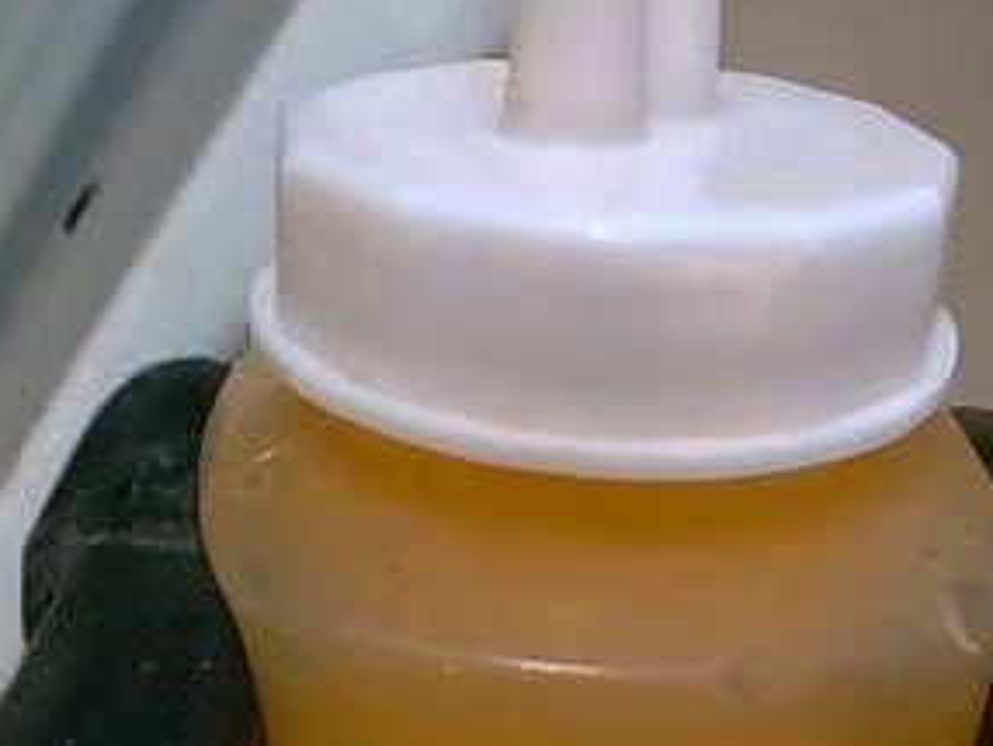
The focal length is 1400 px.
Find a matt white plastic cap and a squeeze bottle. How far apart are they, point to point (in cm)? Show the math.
Matt white plastic cap: pixel (598, 258), depth ≈ 5.7 cm
Squeeze bottle: pixel (609, 529), depth ≈ 6.0 cm
Gap in the image plane ≈ 1.1 cm
Depth gap = 6.0 - 5.7 = 0.3 cm
Straight-line distance = √(gap in the image plane² + depth gap²) = √(1.1² + 0.3²) = 1.1 cm
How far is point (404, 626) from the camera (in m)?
0.06
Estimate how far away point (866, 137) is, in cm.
6.7
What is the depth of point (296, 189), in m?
0.06
